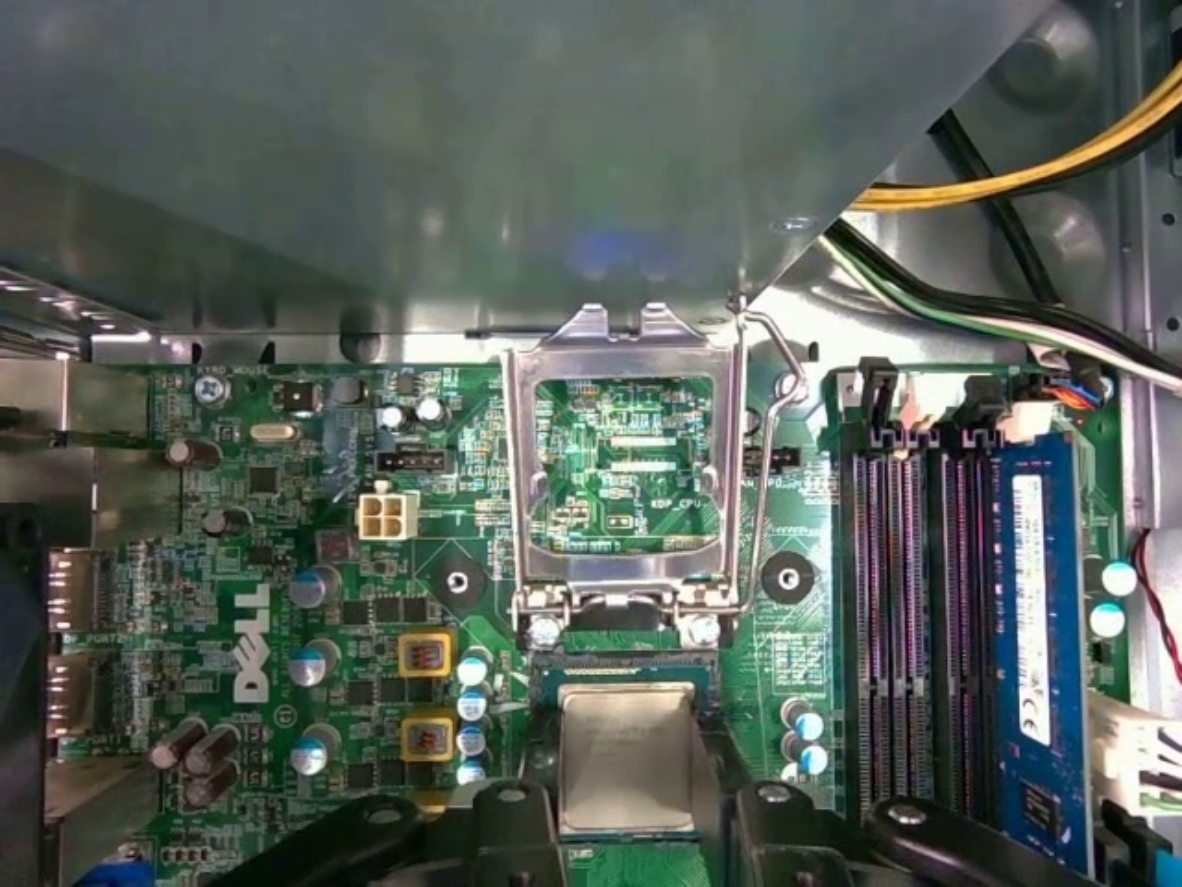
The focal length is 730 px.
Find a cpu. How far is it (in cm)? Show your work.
Position in the image: (628, 754)
Endpoints: (633, 684), (633, 834)
Apparent size = 834 - 684 = 150 px
True size ~ 3.2 cm
Distance from the camera = focal length * true size / apparent size = 730 * 3.2 / 150 = 15.6 cm
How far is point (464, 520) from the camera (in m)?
0.167
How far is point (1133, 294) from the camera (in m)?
0.181
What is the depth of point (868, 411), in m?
0.161
